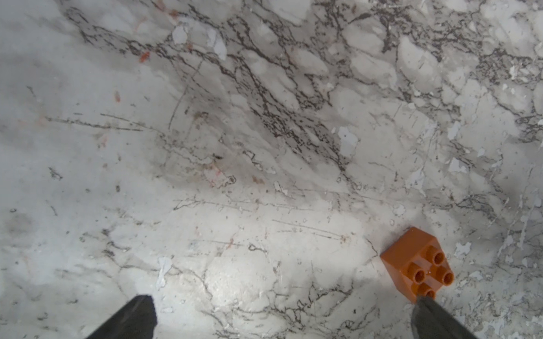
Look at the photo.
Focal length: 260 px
less depth (the spot at column 85, row 290 vs the spot at column 518, row 77): spot at column 85, row 290
the spot at column 140, row 3 depth estimate (inches): 5
the spot at column 258, row 102 observed depth (inches): 6
